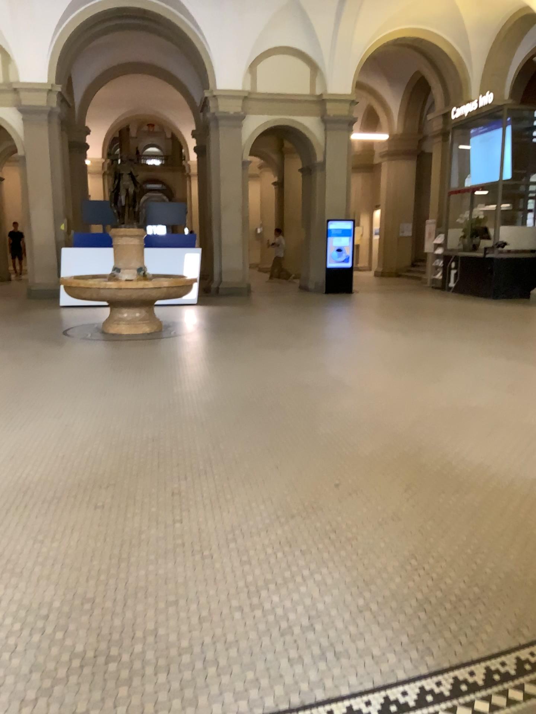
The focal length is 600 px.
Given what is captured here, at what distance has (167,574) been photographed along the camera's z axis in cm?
247

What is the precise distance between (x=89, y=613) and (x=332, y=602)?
0.91m

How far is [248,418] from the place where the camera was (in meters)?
4.55

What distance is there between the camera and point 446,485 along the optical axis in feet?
11.0

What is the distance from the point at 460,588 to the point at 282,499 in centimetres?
108

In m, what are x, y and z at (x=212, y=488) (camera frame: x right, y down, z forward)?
(-0.32, 0.74, 3.31)

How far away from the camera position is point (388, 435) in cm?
418

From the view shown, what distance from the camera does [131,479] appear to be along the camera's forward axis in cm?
341

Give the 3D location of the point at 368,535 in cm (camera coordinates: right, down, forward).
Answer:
(46, 84, 278)

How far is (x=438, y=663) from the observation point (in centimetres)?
195

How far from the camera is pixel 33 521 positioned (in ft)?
9.52

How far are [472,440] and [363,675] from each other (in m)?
2.47

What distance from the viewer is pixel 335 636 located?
2.09 meters

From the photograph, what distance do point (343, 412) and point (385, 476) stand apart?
1.24 metres

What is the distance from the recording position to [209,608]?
2250mm

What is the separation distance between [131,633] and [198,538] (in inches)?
27.3

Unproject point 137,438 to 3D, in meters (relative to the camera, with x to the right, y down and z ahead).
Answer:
(-0.92, 0.57, 4.12)
